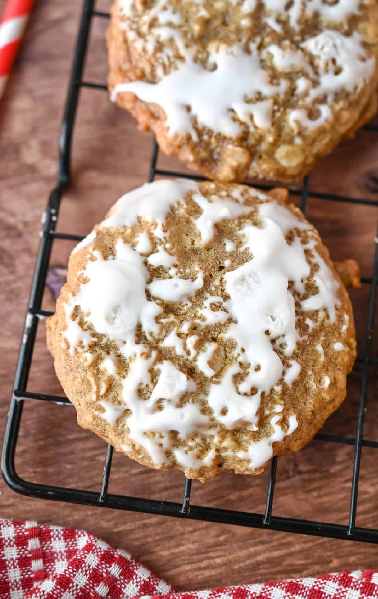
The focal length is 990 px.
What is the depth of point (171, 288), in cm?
25.4
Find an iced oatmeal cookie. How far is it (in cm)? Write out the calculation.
Position in the image: (203, 328)
Edges: (64, 287), (347, 371)
Size in the image = √((347 − 64)² + (371 − 287)²) = 295 px
True size ≈ 7.6 cm
Distance = focal length × true size ÷ size in the image = 990 × 7.6 ÷ 295 = 25.5 cm
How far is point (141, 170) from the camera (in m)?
0.300
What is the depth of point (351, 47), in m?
0.276
